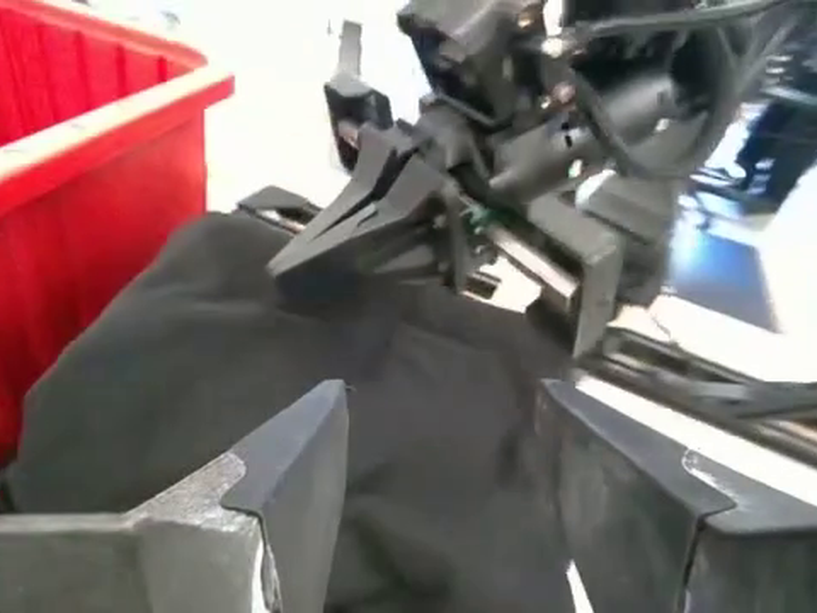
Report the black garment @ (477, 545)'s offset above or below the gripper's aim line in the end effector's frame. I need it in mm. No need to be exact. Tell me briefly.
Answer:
Looks like 124 millimetres down.
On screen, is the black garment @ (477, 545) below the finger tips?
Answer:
Yes.
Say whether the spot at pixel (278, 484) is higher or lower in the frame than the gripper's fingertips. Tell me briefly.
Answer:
The spot at pixel (278, 484) is lower in the frame.
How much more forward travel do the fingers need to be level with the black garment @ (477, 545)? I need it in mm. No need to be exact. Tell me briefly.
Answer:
96 millimetres.
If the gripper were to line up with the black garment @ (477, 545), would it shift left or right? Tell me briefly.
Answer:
I'm going with right.
